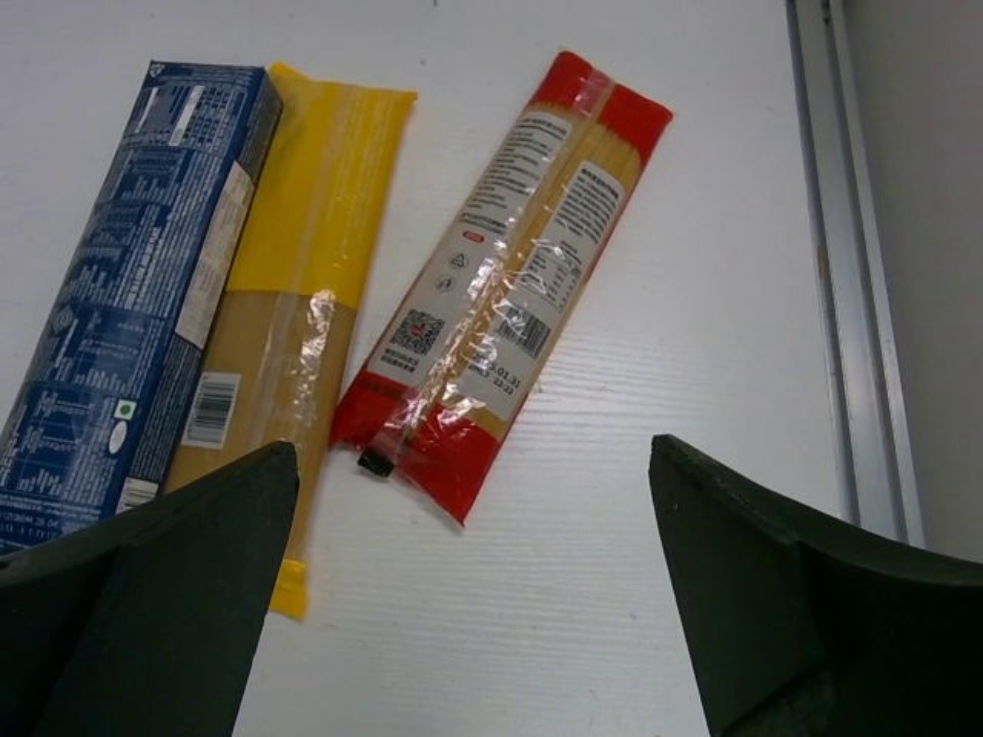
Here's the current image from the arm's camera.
Which direction, left or right, would a camera pan that heads away from the plain yellow bag at x=292, y=292? right
Starting at the middle of the photo, does the path to the dark blue box at x=131, y=292 head away from or towards the left border? towards
